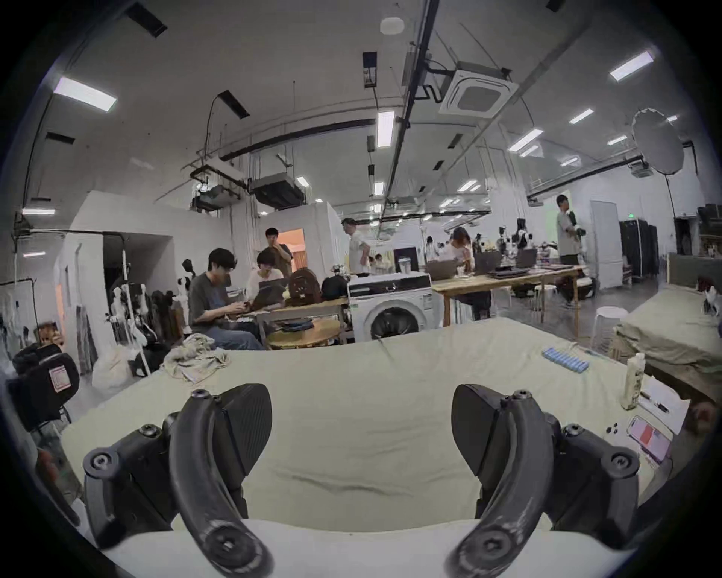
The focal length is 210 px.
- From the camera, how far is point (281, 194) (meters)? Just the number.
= 5.17
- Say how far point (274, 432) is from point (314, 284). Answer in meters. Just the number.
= 1.19
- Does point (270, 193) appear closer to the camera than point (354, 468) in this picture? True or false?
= false
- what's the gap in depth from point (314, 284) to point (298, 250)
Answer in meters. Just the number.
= 4.78
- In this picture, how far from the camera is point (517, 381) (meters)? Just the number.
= 0.49
